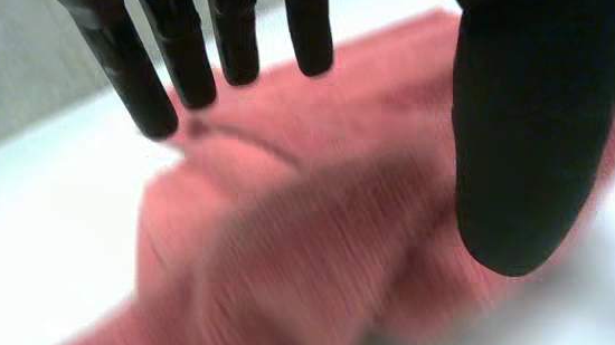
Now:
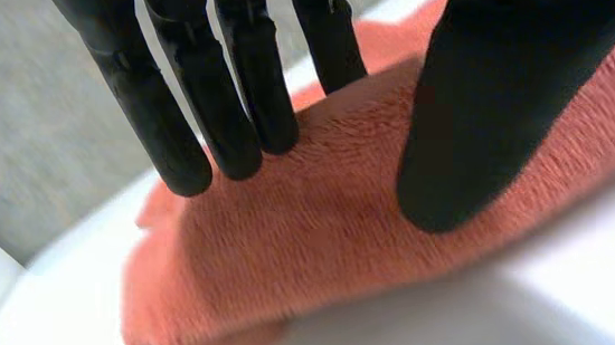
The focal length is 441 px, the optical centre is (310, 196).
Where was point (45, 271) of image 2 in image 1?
out of view
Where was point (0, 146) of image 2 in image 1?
out of view
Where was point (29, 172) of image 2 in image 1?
out of view
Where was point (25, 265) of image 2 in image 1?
out of view
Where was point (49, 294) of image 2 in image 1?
out of view
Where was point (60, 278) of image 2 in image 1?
out of view
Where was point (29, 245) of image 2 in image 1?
out of view
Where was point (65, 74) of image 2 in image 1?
out of view
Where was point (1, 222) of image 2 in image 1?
out of view
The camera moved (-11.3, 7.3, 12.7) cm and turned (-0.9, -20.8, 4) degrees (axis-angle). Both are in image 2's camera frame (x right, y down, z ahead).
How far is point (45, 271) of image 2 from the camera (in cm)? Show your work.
Same point in image 1: out of view, so can't triangulate
Estimated depth ≈ 51.7 cm
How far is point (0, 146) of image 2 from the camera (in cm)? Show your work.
Same point in image 1: out of view, so can't triangulate
Estimated depth ≈ 56.9 cm
